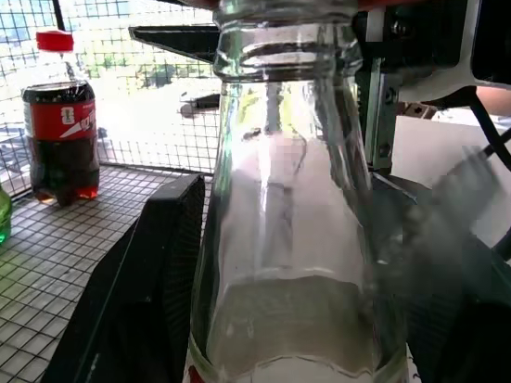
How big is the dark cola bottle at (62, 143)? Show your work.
True size: about 16.2 cm
Edges: (51, 31), (69, 204)
Size in pixels = sqrt((69 - 51)^2 + (204 - 31)^2) = 174 px
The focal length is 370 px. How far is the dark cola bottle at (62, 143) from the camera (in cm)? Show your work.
Distance from the camera = focal length * true size / size in pixels = 370 * 16.2 / 174 = 34.4 cm
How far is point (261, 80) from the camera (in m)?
0.071
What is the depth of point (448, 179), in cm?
39.2
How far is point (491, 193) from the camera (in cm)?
36.3
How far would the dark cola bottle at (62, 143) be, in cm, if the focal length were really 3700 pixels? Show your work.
Distance from the camera = focal length * true size / size in pixels = 3700 * 16.2 / 174 = 344.5 cm
